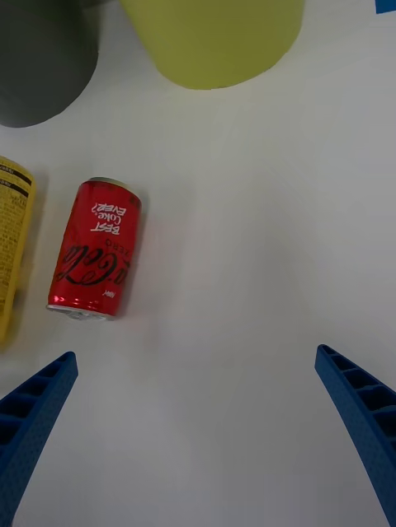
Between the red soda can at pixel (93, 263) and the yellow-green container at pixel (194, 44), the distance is 198 millimetres.
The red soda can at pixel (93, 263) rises 53 millimetres from the table.
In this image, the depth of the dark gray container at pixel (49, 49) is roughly 309 millimetres.
